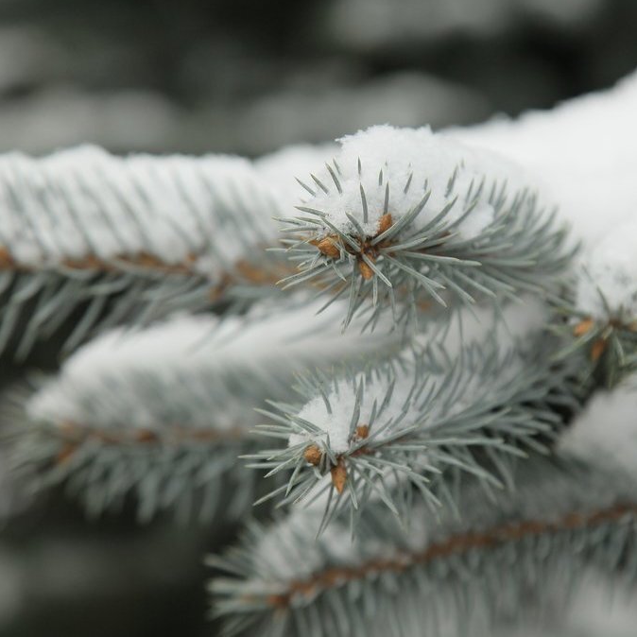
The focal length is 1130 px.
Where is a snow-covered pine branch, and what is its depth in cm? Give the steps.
Pixel: (179, 407)
Edge pixels: (29, 468), (393, 335)
Apparent size = sqrt((393 - 29)^2 + (468 - 335)^2) = 388 px
Actual size: about 8.9 cm
Depth = focal length * actual size / apparent size = 1130 * 8.9 / 388 = 25.9 cm
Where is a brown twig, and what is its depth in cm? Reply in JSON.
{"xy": [502, 536], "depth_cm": 22.9}
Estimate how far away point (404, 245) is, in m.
0.18
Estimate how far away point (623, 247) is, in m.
0.20
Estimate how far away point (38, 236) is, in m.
0.22
